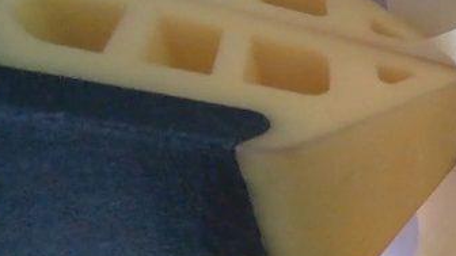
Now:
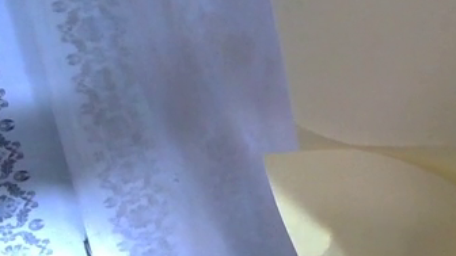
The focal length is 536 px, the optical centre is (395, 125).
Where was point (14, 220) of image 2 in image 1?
out of view
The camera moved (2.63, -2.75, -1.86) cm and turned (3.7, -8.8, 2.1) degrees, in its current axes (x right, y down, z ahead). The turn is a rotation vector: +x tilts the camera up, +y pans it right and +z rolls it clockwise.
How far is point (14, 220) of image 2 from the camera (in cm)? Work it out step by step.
Same point in image 1: out of view, so can't triangulate
Estimated depth: about 58.8 cm
